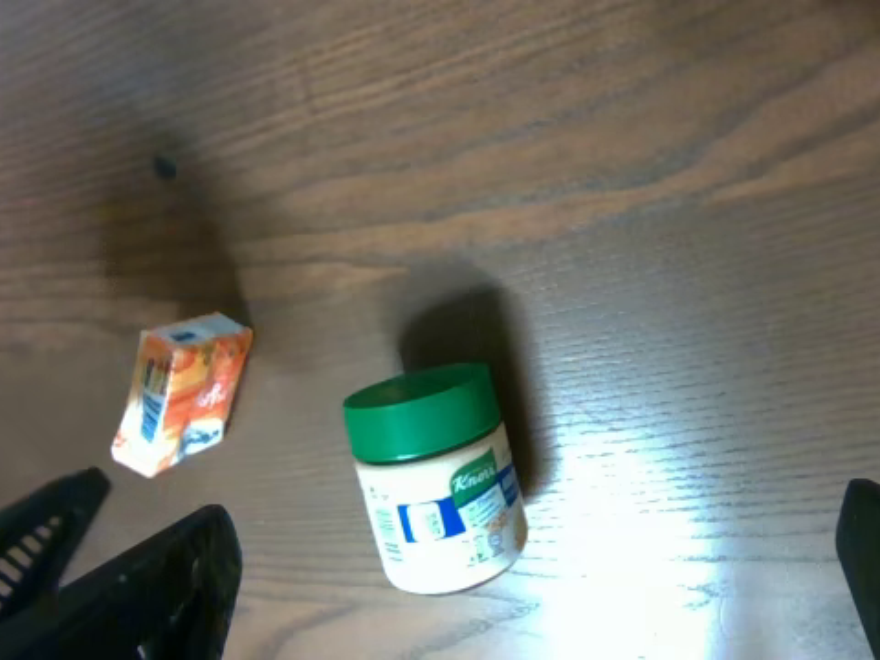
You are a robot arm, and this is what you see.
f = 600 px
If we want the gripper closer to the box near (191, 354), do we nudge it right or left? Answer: left
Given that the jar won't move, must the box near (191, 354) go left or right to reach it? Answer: right
